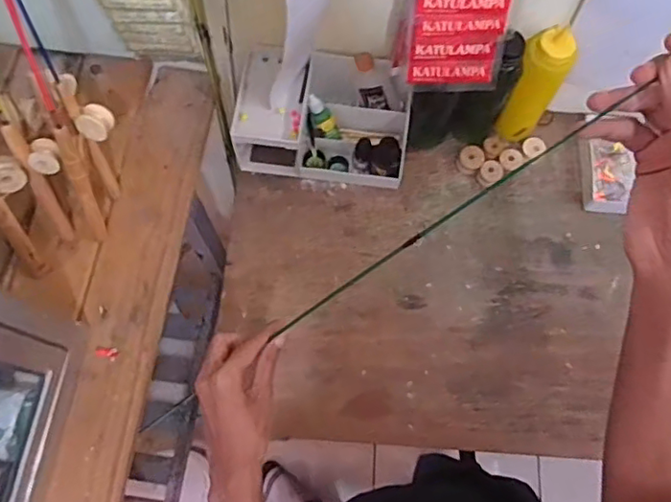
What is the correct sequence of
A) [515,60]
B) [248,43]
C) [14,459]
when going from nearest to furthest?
[14,459] → [515,60] → [248,43]

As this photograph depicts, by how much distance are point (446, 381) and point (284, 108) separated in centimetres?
41.2

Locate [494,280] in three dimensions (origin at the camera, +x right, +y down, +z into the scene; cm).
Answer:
(21.6, 4.0, 79.9)

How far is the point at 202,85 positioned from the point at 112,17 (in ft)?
0.486

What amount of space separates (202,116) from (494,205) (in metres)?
0.420

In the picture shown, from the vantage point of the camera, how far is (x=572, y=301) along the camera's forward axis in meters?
0.788

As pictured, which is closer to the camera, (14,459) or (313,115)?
(14,459)

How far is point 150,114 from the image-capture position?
77.2cm

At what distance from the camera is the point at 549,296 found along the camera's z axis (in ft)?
2.597

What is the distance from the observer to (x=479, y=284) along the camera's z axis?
2.602 ft

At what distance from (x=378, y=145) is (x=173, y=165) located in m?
0.268

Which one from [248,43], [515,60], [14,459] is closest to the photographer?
[14,459]

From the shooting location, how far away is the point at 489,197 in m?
0.832

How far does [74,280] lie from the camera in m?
0.692

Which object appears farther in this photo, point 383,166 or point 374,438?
point 383,166

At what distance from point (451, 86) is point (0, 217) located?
0.527 meters

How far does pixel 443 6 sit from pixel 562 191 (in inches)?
14.04

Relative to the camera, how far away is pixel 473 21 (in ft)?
2.080

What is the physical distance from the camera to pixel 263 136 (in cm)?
76.4

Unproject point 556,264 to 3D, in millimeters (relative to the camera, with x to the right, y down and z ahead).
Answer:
(303, 19, 805)

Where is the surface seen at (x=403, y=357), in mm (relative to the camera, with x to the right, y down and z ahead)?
(88, 140, 767)

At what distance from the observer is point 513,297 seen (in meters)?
0.791
